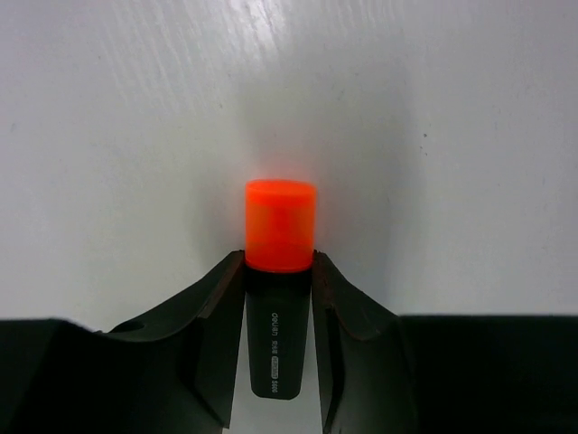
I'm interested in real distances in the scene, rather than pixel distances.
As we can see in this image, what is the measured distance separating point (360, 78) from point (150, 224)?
0.101m

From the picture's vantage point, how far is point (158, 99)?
0.129 metres

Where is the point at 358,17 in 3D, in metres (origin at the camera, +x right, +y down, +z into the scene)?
(0.023, -0.068, 0.119)

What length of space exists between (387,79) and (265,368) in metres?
0.127

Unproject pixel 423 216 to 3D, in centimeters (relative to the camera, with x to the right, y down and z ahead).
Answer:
(5.4, 0.0, 14.5)

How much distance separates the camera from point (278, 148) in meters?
0.135

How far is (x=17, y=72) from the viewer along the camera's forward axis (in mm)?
126

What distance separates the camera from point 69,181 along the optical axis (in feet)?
0.462

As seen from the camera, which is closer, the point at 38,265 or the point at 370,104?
the point at 370,104

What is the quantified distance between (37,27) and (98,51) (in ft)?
0.069

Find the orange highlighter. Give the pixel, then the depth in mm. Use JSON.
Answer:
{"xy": [280, 226], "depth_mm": 127}

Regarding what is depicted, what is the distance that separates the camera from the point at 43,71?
0.413 feet

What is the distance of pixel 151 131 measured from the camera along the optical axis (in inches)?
5.25

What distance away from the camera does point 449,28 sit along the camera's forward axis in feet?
0.394

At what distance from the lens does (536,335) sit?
0.033 meters

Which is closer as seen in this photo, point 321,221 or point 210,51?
point 210,51

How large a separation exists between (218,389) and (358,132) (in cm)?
9.9
